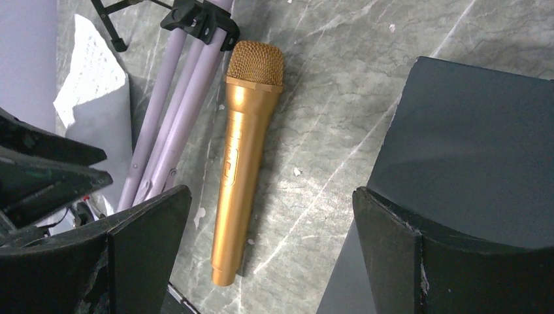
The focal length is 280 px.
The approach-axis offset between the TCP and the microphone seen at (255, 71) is 10.5 cm.
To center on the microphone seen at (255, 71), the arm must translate left.
